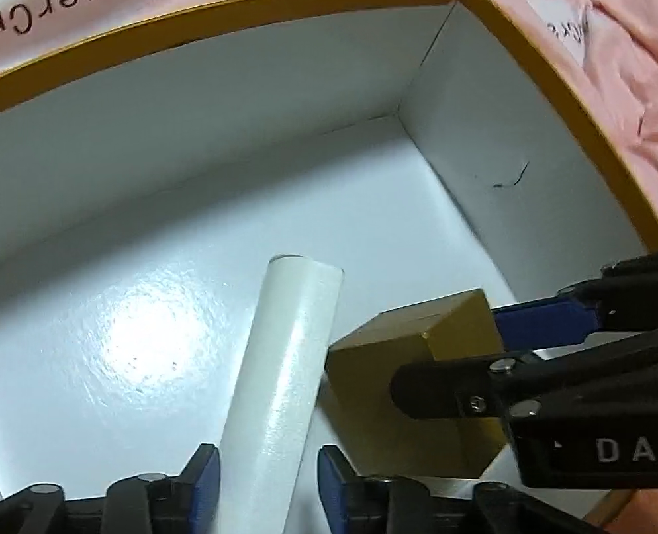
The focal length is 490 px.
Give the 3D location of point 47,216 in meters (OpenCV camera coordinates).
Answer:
(-0.129, -0.028, 0.203)

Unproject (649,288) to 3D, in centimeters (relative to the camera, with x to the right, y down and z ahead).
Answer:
(11.3, 0.3, 14.8)

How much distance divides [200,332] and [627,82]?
45.9 centimetres

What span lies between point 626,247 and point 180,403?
8.58 inches

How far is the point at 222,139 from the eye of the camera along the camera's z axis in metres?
0.237

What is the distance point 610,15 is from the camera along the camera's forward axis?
0.476m

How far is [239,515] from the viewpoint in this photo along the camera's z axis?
0.420ft

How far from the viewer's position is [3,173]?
16.2 centimetres

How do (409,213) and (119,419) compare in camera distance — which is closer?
(119,419)

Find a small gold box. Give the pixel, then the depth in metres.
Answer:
(373, 415), 0.186 metres

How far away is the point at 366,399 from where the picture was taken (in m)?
0.187

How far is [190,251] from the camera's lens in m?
0.237

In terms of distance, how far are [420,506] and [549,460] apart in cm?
3.1

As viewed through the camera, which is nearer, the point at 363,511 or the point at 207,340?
the point at 363,511

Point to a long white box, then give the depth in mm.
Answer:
[283,388], 151 mm

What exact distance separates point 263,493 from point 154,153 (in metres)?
0.158

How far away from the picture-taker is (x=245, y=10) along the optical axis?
0.170 metres

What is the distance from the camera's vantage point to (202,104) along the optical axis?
20.5cm

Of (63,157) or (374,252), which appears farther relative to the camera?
(374,252)
